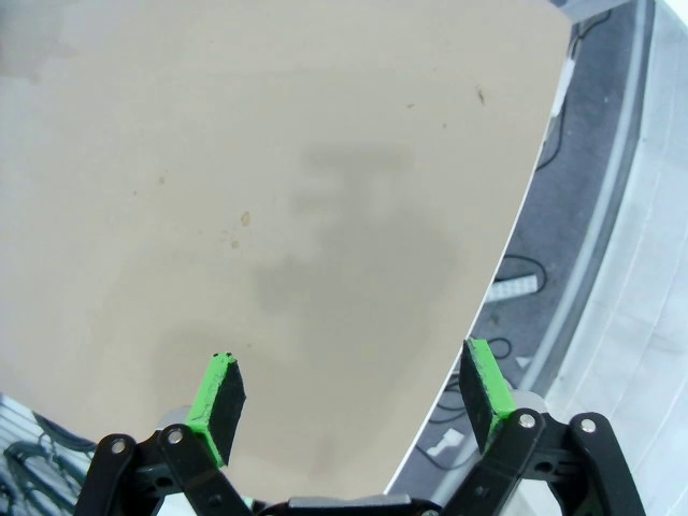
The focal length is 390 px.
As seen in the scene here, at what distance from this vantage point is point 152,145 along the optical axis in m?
0.287

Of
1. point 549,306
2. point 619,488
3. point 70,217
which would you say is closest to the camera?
point 619,488

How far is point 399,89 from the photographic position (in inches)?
11.79

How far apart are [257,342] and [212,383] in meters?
0.225

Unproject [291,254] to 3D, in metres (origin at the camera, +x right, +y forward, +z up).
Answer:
(-0.044, 0.321, 0.010)

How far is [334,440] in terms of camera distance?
37.1 cm

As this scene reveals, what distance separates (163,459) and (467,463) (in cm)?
169.3

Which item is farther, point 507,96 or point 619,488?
point 507,96

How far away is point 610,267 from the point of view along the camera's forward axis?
47.38 inches

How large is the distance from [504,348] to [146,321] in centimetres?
126.2

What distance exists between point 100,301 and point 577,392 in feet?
4.734

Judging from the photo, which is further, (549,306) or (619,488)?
(549,306)

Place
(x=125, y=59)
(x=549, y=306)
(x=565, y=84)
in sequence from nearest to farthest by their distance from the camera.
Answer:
(x=125, y=59), (x=565, y=84), (x=549, y=306)

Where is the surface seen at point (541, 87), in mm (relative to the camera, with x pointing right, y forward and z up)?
(185, 308, 168)

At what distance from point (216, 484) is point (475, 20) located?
0.375 meters

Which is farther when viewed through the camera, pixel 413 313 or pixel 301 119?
pixel 413 313

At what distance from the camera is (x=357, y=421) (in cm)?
36.9

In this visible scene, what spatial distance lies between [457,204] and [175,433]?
292 millimetres

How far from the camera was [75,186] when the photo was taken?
0.932 feet

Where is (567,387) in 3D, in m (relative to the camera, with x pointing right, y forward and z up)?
(0.826, 1.241, -0.451)

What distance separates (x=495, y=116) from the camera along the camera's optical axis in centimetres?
31.2

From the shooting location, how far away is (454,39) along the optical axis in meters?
0.293

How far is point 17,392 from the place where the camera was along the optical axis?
1.037 feet
